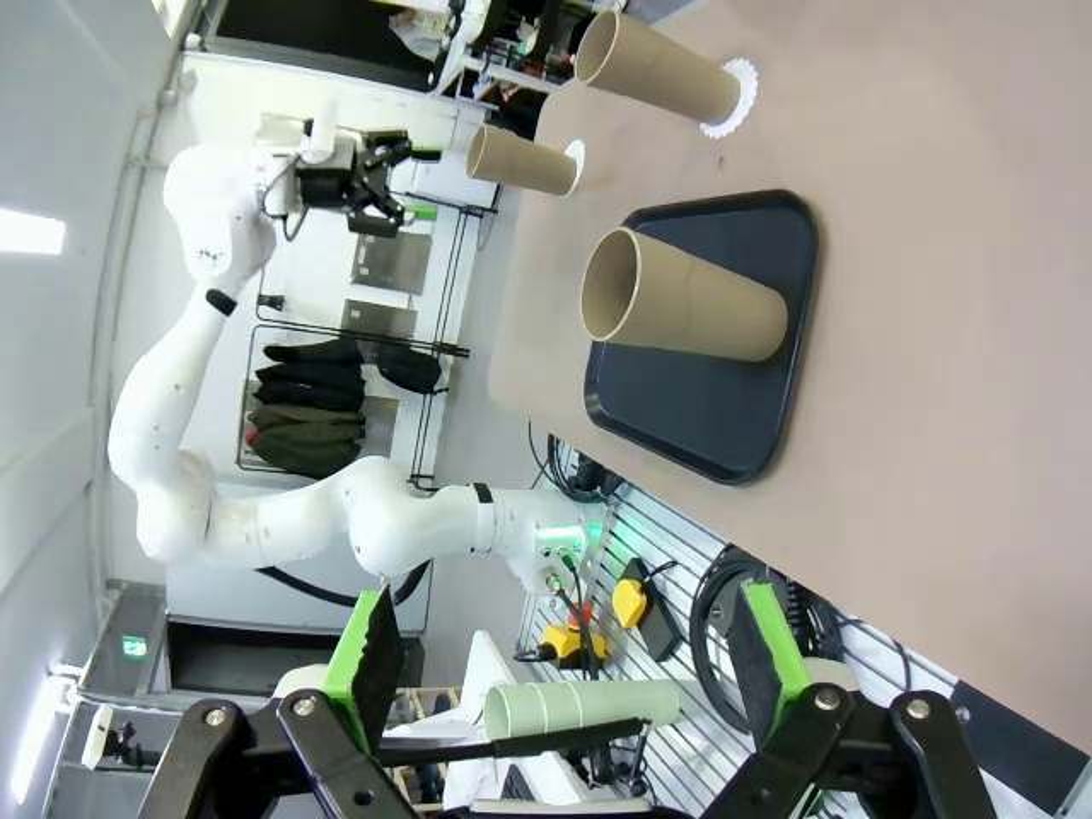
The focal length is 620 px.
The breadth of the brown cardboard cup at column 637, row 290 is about 71 millimetres.
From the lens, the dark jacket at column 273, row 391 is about 3723 millimetres away.
